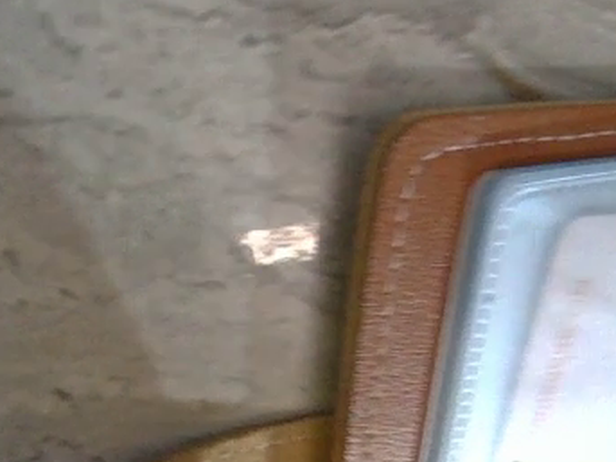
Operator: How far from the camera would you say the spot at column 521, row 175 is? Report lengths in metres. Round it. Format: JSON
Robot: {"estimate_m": 0.08}
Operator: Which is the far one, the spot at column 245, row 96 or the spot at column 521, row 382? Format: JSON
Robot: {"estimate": "spot at column 521, row 382"}
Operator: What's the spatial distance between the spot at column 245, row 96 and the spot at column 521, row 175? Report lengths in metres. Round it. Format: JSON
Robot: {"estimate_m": 0.03}
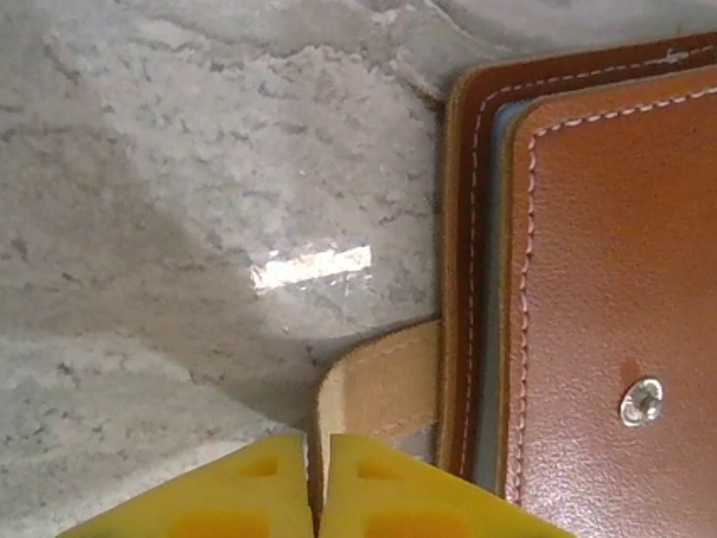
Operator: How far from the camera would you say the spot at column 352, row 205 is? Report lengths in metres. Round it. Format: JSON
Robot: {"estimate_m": 0.10}
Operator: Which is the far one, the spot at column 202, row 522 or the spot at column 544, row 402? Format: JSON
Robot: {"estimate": "spot at column 544, row 402"}
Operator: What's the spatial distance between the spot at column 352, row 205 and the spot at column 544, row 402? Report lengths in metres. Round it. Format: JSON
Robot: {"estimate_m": 0.04}
